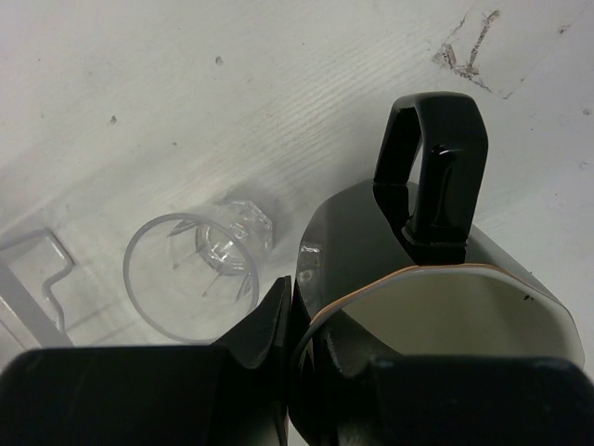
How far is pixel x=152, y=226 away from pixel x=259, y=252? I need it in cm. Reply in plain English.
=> Straight-line distance, pixel x=152, y=226 to pixel x=259, y=252: 7.1 centimetres.
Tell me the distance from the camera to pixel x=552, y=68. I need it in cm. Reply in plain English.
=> Pixel x=552, y=68 sits 18.0 centimetres from the camera.
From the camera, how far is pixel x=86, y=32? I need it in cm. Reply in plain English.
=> The image puts pixel x=86, y=32 at a depth of 20.3 centimetres.
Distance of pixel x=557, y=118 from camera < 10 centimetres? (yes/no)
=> No.
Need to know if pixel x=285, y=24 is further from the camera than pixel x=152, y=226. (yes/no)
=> No.
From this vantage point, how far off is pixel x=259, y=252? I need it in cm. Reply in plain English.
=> Pixel x=259, y=252 is at a depth of 22.8 centimetres.
